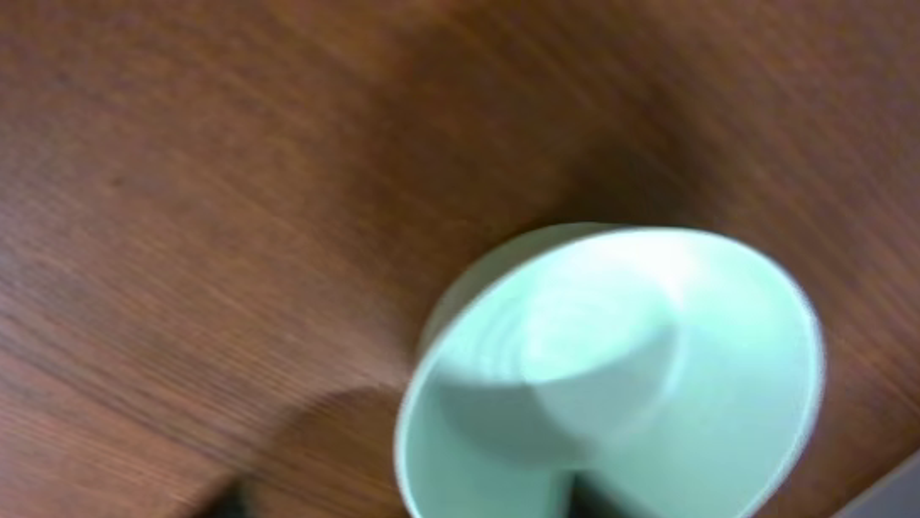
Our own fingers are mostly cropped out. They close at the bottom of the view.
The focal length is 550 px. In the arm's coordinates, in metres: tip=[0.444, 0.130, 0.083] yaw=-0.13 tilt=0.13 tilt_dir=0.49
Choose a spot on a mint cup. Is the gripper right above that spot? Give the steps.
Mint cup: pixel (621, 364)
Spot straight below the gripper: (382, 303)
Gap right in the picture ≈ 0.086 m
Gap up in the picture ≈ -0.025 m
Picture right, in the arm's axes = (cos(yaw), sin(yaw)) = (cos(-0.13), sin(-0.13)) = (0.992, -0.130)
Picture up, in the arm's axes = (-sin(yaw), cos(yaw)) = (0.130, 0.992)
Move = gap right · picture right + gap up · picture up = 0.086 · (0.992, -0.130) + (-0.025) · (0.130, 0.992) = (0.082, -0.036) m
Target = tip + move = (0.444, 0.130) + (0.082, -0.036) = (0.526, 0.094) m
Distance to move = √(0.082² + (-0.036)²) = 0.090 m
Lined up (within 0.02 m)? 0.090 ≥ 0.02, so no
